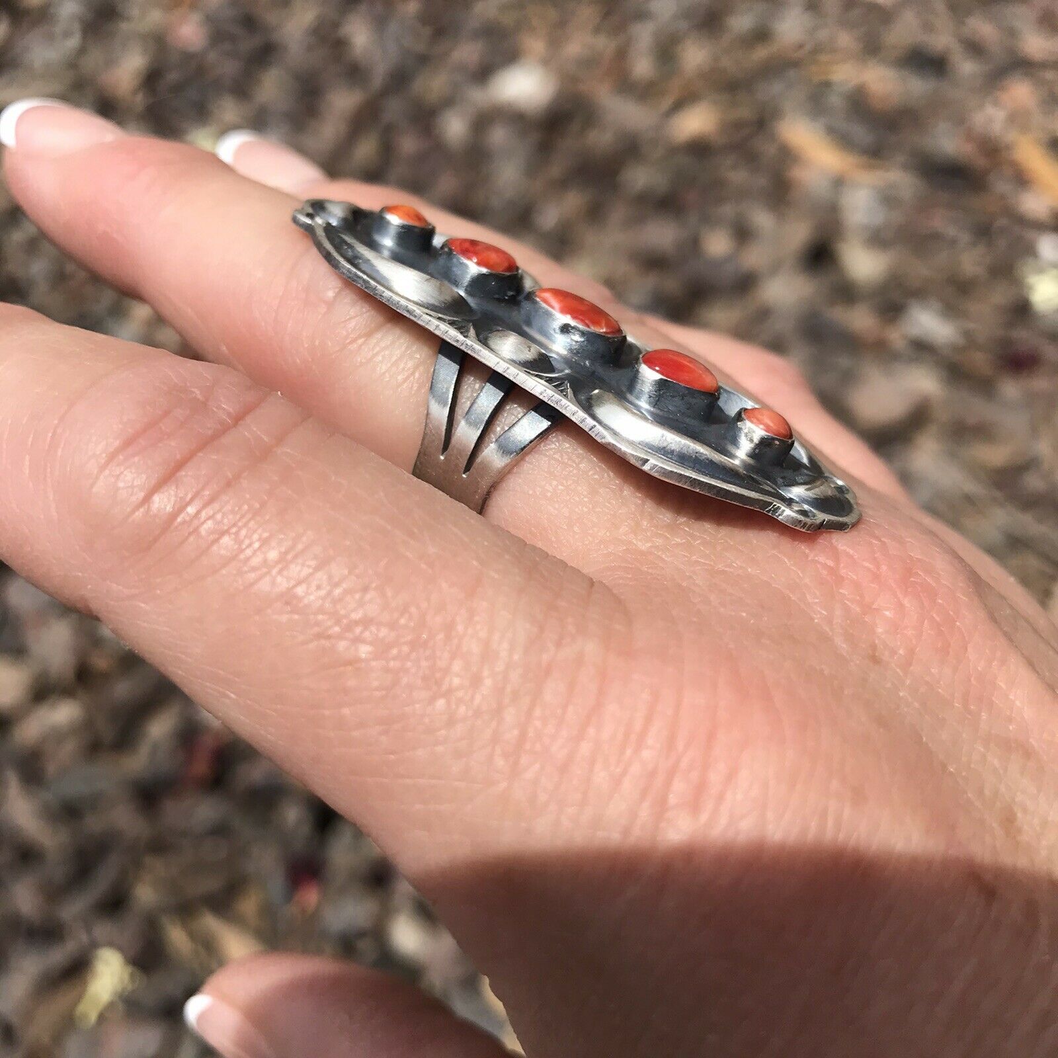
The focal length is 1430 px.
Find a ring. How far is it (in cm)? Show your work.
Position in the image: (564, 377)
Endpoints: (297, 225), (856, 521)
Span in the image = √((856 - 297)² + (521 - 225)²) = 633 px
True span ≈ 5.3 cm
Distance from the camera = focal length × true span / span in the image = 1430 × 5.3 / 633 = 12.0 cm
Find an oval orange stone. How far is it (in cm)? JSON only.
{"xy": [682, 369], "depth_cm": 11.6}
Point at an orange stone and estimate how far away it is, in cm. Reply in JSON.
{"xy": [579, 310], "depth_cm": 11.9}
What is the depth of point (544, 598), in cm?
10.9
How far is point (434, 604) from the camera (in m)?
0.106
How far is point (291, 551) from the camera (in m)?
0.106
